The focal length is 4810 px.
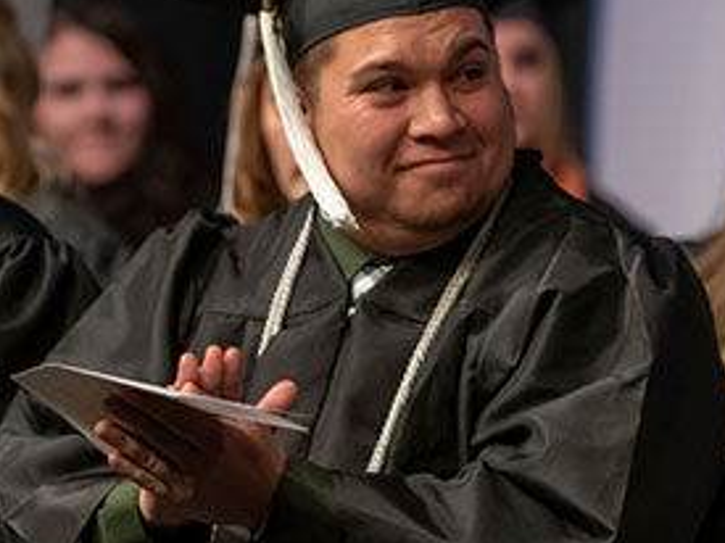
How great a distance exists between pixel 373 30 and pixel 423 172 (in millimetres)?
214

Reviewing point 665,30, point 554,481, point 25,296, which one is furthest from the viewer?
point 665,30

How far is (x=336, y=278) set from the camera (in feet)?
20.6

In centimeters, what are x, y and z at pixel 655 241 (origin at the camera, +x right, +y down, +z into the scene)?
(38, -4, 621)

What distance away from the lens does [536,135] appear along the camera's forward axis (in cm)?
997

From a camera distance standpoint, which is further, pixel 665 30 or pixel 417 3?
pixel 665 30

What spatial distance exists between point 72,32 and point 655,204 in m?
1.61

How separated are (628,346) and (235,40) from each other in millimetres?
6928

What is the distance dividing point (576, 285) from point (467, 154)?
0.23m

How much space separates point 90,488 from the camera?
5999mm

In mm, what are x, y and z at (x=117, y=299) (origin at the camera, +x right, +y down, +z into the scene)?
(-329, 37, 6464)

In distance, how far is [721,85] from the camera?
10.8 metres

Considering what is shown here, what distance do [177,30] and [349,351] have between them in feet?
21.1

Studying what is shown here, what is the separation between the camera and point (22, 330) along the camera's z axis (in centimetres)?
677

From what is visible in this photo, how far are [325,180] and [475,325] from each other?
0.26m

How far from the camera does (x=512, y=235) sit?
621 cm

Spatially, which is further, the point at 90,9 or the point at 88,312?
the point at 90,9

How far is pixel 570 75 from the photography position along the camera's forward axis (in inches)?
447

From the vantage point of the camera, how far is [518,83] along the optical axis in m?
9.94

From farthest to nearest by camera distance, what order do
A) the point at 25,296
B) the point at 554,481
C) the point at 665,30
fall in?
1. the point at 665,30
2. the point at 25,296
3. the point at 554,481

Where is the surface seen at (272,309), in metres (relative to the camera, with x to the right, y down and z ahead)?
(-0.12, 0.05, 6.28)

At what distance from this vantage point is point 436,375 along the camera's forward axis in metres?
6.03

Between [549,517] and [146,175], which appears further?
[146,175]
